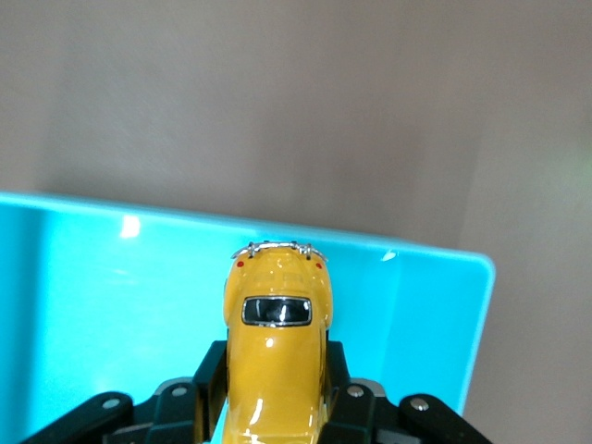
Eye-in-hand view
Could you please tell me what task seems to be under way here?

Moving an object into or out of a container

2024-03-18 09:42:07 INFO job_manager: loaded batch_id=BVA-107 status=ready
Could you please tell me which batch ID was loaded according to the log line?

The batch ID loaded was BVA-107.

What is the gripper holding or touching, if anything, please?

A yellow toy car

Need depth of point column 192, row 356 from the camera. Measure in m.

It's 0.291 m away.

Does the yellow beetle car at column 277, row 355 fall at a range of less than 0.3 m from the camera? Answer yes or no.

yes

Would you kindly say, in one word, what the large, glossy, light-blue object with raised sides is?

Bin

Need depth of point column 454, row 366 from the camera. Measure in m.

I'd say 0.237 m.

